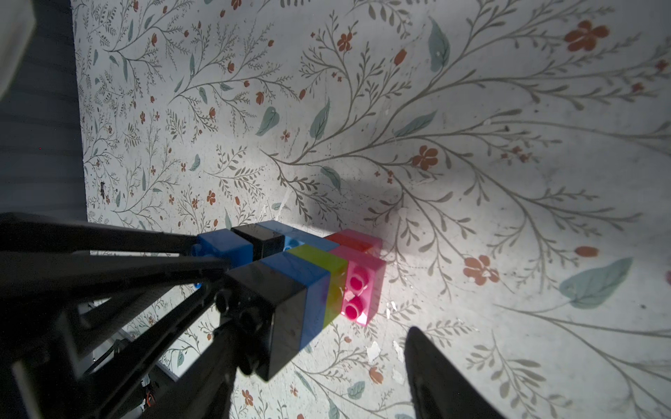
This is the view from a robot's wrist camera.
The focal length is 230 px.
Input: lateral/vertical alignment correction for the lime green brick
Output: 0.5 in to the left; 0.4 in up
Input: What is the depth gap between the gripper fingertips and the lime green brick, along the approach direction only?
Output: about 1.6 in
